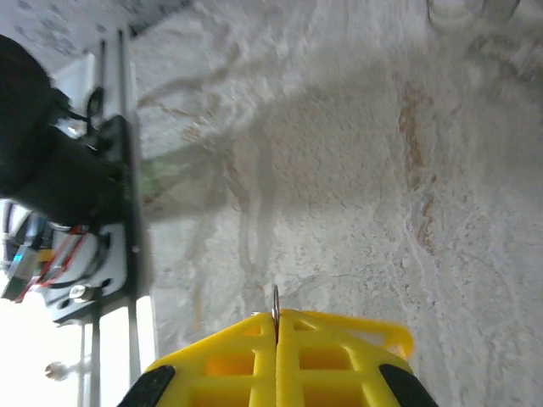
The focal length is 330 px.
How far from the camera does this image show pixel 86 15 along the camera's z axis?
1.462ft

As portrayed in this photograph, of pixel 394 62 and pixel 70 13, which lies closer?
pixel 394 62

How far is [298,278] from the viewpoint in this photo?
18.7cm

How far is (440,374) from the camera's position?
0.463 ft

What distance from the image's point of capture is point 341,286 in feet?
0.576

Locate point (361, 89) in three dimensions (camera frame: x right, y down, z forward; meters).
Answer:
(0.064, -0.084, 0.241)

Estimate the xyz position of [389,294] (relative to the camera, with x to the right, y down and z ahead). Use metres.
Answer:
(0.058, 0.045, 0.165)

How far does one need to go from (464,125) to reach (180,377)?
0.670 feet

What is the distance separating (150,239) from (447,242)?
7.67 inches

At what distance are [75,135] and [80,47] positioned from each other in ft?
0.691

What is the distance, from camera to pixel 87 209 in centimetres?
25.3

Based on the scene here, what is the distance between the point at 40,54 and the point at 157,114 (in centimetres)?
28.3

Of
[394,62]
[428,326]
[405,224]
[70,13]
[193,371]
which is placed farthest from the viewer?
[70,13]

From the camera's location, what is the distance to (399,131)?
21.0cm

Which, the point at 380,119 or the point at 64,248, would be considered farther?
the point at 64,248

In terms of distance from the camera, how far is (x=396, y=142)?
207 millimetres

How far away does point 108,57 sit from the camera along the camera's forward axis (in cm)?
43.6
